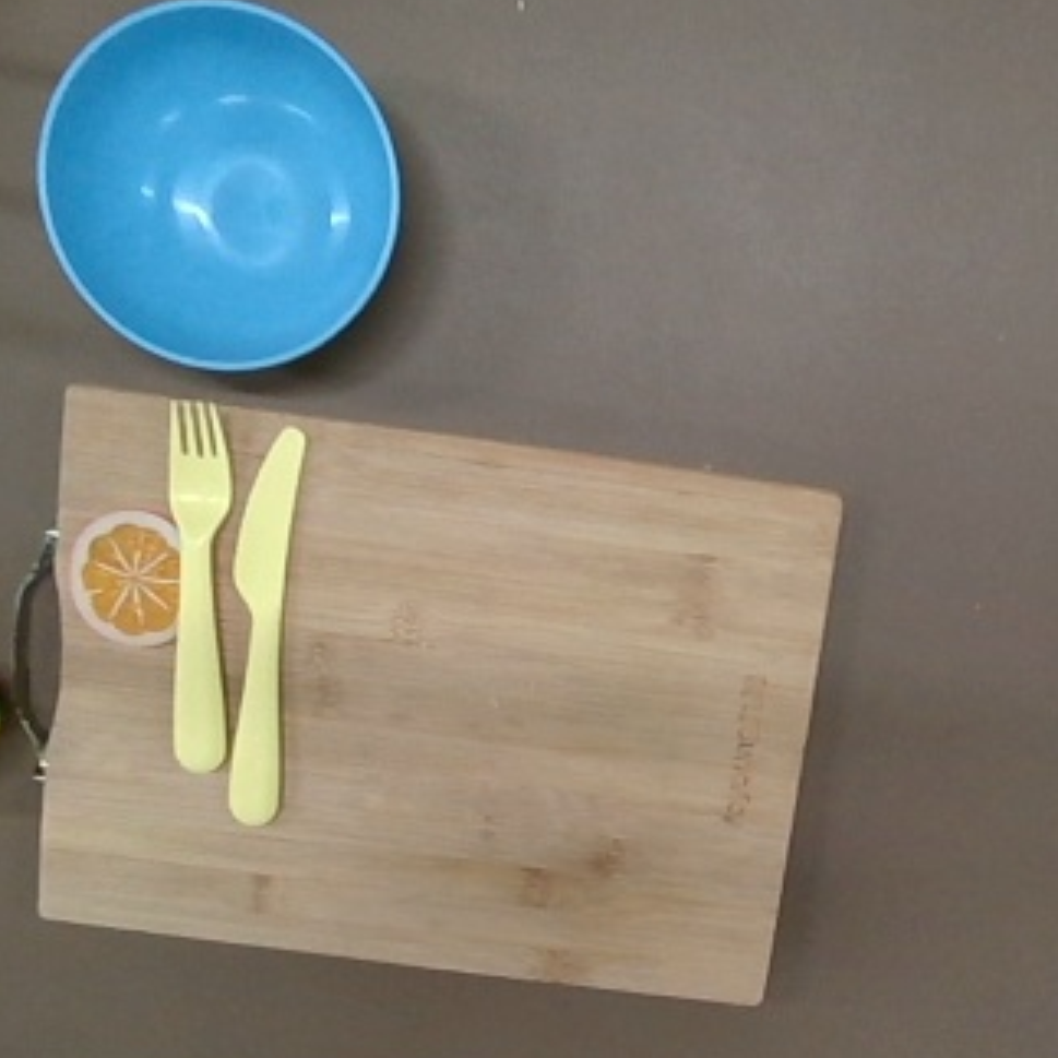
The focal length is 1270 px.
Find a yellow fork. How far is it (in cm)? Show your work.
Pixel: (198, 466)
Endpoints: (199, 404), (199, 771)
Size in the image = 771 - 404 = 367 px
Actual size: about 15.7 cm
Distance from the camera = focal length * actual size / size in the image = 1270 * 15.7 / 367 = 54.3 cm
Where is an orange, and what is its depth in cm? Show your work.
Pixel: (126, 561)
Endpoints: (124, 512), (124, 643)
Size in the image = 643 - 512 = 131 px
Actual size: about 5.6 cm
Distance from the camera = focal length * actual size / size in the image = 1270 * 5.6 / 131 = 54.3 cm
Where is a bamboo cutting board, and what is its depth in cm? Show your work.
Pixel: (555, 653)
Endpoints: (65, 651), (802, 753)
Size in the image = sqrt((802 - 65)^2 + (753 - 651)^2) = 744 px
Actual size: about 32.1 cm
Distance from the camera = focal length * actual size / size in the image = 1270 * 32.1 / 744 = 54.8 cm
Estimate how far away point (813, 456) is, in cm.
55.3
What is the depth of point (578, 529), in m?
0.542
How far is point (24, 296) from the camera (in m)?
0.529
